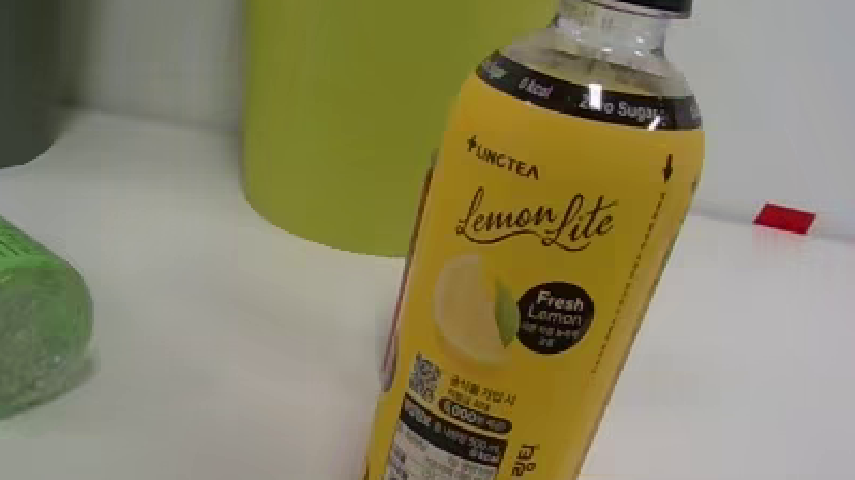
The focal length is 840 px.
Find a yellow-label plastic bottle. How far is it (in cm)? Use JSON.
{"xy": [553, 200], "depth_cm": 18.5}
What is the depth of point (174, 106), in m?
0.618
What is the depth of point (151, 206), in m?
0.495
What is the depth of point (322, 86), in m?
0.442
